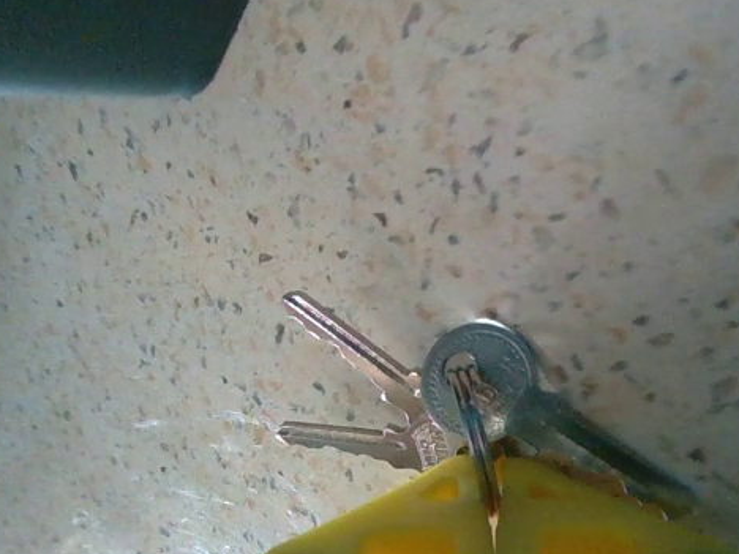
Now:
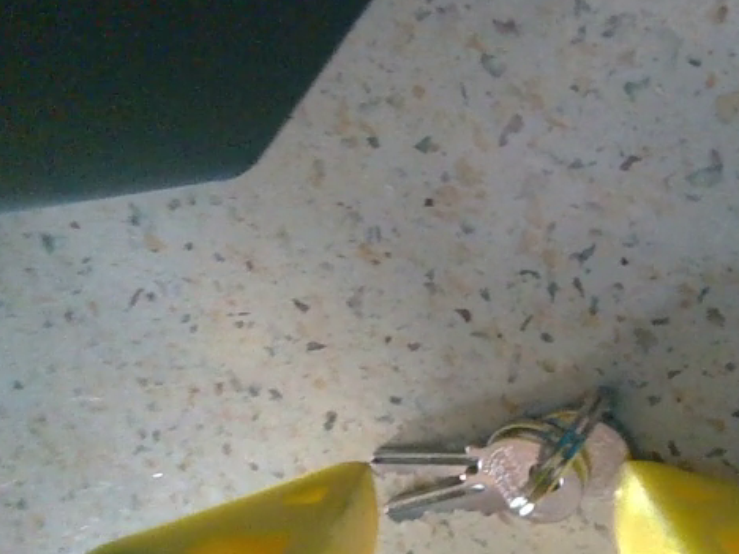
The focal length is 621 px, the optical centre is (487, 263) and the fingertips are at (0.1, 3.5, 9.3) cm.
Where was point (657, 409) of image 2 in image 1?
[558, 317]
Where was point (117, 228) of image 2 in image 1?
[118, 152]
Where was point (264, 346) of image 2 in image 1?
[227, 260]
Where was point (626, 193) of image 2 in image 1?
[516, 76]
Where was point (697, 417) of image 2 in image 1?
[597, 325]
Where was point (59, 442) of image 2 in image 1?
[88, 357]
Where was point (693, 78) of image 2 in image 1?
out of view
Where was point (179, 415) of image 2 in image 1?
[168, 330]
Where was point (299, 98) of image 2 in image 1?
[241, 11]
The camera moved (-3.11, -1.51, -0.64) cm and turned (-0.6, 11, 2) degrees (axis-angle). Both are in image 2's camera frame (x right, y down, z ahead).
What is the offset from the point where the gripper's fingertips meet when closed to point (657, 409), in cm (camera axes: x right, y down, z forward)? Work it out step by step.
In image 1: (558, 317)
Lens distortion: small
Corrected for the turn = (558, 317) rotated by (0.6, -11, -2) degrees = (440, 310)
Disparity in x = 440 - 657 = -217 px
Pixels from centre = 440 - 487 = -47 px
Depth = (focal length · move right - pixels from centre · move ahead) / disparity = (621 · (-3.11) - (-47) · (-0.64)) / (-217) = (-1931.31 - 30.08) / (-217) = -1961.39 / (-217) = 9.0 cm
Right of the camera = (x - centre x) · depth / focal length = (657 - 487) · 9.0 / 621 = 2.5 cm
Down from the camera = (y - centre y) · depth / focal length = (409 - 263) · 9.0 / 621 = 2.1 cm
Offset = (right, down, depth) - fingertips = (2.5, 2.1, 9.0) - (0.1, 3.5, 9.3) = (2.4, -1.4, -0.3) cm
Between the fingers? maybe
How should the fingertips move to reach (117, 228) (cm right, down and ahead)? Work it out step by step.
In image 1: (118, 152)
Lens distortion: small
Corrected for the turn = (118, 152) rotated by (0.6, -11, -2) degrees = (-72, 145)
Disparity in x = -72 - 117 = -189 px
Pixels from centre = -72 - 487 = -559 px
Depth = (focal length · move right - pixels from centre · move ahead) / disparity = (621 · (-3.11) - (-559) · (-0.64)) / (-189) = (-1931.31 - 357.76) / (-189) = -2289.07 / (-189) = 12.1 cm
Right of the camera = (x - centre x) · depth / focal length = (117 - 487) · 12.1 / 621 = -7.2 cm
Down from the camera = (y - centre y) · depth / focal length = (228 - 263) · 12.1 / 621 = -0.7 cm
Offset = (right, down, depth) - fingertips = (-7.2, -0.7, 12.1) - (0.1, 3.5, 9.3) = (-7.3, -4.2, 2.8) cm
Between the fingers? no
